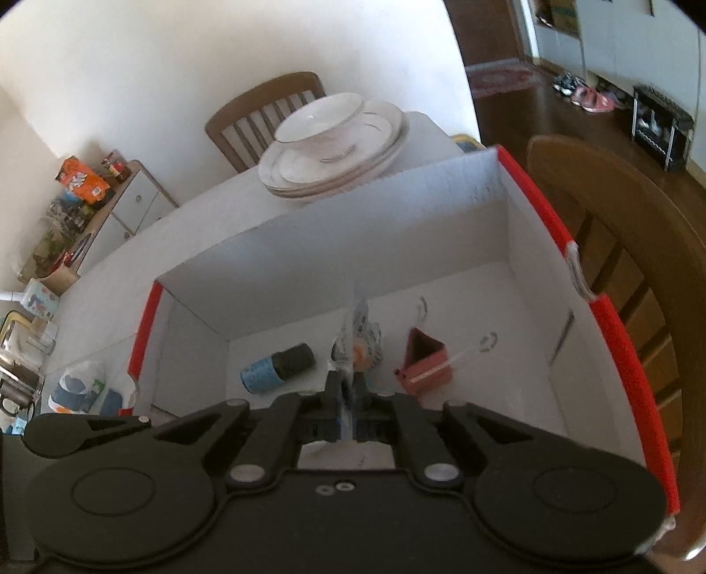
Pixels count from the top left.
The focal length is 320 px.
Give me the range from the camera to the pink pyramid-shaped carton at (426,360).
Estimated at 17.9 cm.
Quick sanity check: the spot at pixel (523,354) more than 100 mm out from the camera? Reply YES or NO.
YES
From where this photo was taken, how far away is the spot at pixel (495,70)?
Maybe 198.2 cm.
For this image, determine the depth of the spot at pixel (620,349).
Maybe 8.9 cm.
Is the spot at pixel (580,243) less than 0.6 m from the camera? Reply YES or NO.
YES
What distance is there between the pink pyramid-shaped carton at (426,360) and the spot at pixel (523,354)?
Around 8.2 cm, point to point.
